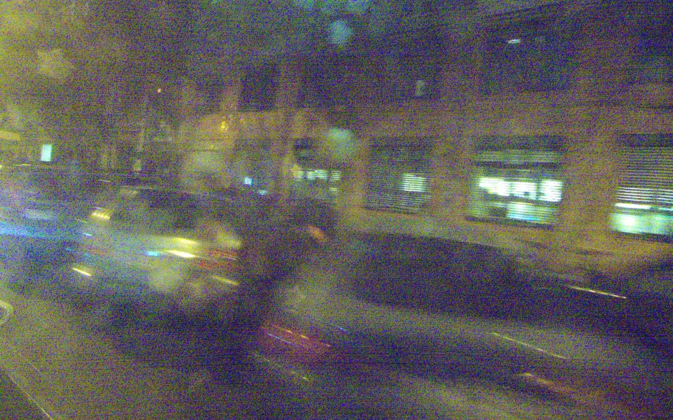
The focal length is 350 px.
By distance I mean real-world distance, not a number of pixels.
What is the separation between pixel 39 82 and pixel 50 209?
1653 cm

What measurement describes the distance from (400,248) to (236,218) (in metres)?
2.09

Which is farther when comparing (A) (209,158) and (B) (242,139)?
(A) (209,158)

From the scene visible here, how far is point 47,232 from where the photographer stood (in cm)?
455

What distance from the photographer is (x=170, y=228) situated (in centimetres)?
336

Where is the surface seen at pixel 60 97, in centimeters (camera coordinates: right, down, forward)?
(-1435, -607, 1788)

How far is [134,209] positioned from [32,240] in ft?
6.00

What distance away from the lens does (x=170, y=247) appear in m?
3.30

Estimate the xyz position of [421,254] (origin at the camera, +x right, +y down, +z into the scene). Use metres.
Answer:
(0.51, 0.21, 2.15)

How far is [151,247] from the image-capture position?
130 inches

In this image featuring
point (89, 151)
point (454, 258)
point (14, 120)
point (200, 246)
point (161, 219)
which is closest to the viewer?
point (454, 258)

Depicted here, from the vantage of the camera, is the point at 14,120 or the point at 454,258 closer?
the point at 454,258

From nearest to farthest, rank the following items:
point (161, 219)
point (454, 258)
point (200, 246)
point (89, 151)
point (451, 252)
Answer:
point (454, 258) → point (451, 252) → point (200, 246) → point (161, 219) → point (89, 151)

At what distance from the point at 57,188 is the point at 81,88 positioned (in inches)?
359

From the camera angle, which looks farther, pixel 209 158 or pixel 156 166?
pixel 156 166

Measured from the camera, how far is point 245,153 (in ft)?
52.9

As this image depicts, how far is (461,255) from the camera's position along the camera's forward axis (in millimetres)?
2101

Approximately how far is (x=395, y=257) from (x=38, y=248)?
16.1 feet

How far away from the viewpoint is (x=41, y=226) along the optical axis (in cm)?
457

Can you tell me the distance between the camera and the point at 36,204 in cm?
459

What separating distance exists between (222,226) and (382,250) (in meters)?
1.95

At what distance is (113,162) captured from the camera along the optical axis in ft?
73.7

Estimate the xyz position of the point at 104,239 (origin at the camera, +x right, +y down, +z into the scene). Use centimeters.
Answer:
(-231, 19, 342)
